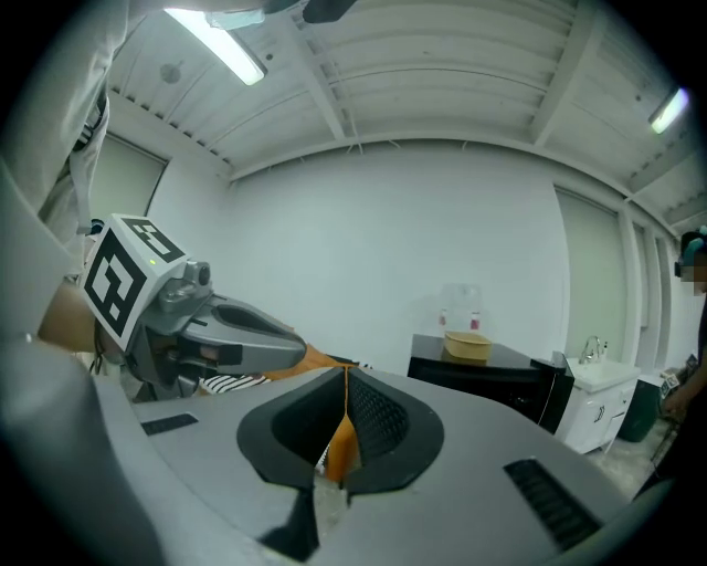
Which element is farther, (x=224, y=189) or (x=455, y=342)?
(x=224, y=189)

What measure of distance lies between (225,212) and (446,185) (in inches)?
108.60

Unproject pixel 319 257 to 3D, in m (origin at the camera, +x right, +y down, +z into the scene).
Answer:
(-0.286, -0.228, 1.435)

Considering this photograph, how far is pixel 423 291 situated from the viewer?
1.148 metres

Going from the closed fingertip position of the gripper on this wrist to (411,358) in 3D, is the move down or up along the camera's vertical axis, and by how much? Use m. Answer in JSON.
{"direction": "down", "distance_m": 0.122}

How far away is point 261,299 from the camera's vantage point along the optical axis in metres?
1.617

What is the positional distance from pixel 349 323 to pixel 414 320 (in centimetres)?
49.9

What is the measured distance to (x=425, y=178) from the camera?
3.952ft

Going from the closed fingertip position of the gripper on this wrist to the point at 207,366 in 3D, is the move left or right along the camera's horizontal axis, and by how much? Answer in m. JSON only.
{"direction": "left", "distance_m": 0.108}

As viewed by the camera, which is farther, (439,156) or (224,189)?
(224,189)

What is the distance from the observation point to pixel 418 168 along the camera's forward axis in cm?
123.2

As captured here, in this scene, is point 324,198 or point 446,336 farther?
point 324,198

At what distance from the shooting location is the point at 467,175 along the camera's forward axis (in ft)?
3.588

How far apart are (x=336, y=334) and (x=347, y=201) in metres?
1.151

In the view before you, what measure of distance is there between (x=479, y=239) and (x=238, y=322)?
4.704 ft

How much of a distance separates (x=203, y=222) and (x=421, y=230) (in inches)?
102.31

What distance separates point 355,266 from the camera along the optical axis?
132.7 centimetres

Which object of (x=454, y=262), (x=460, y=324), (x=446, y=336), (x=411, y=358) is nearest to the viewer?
(x=411, y=358)

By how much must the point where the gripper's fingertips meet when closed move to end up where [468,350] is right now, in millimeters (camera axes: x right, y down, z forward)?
(291, 113, 238)

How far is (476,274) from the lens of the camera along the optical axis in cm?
103.4

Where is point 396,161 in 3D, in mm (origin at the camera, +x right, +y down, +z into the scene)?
(394, -1099, 1298)

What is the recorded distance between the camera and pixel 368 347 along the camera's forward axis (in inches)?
48.70

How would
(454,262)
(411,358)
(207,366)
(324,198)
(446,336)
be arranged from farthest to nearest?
(324,198)
(454,262)
(446,336)
(411,358)
(207,366)

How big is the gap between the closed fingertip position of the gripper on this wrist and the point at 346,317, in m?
1.227

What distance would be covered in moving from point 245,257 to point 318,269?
1030mm

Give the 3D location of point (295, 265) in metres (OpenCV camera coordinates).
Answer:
(-0.532, -0.161, 1.509)

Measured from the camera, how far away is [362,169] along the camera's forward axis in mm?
1388
